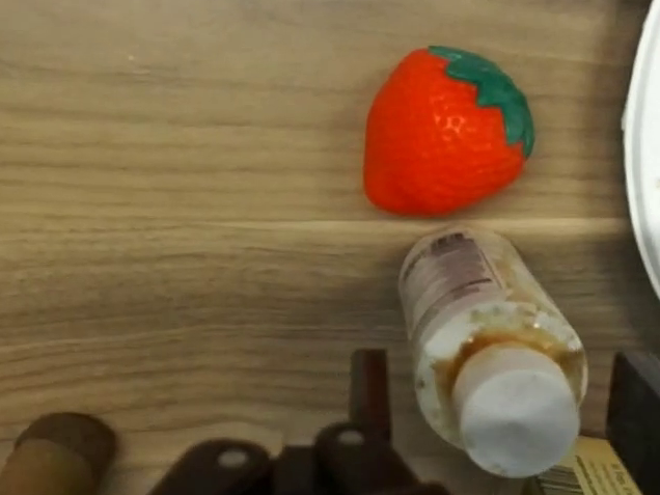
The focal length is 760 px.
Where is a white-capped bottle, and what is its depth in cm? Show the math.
Position in the image: (497, 346)
Edge pixels: (415, 363), (577, 336)
Size in the image = √((577 − 415)² + (363 − 336)²) = 164 px
Real size ≈ 3.8 cm
Distance = focal length × real size ÷ size in the image = 760 × 3.8 ÷ 164 = 17.6 cm
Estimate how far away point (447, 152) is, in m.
0.197
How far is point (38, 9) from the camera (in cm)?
22.5
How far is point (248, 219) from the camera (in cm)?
24.6
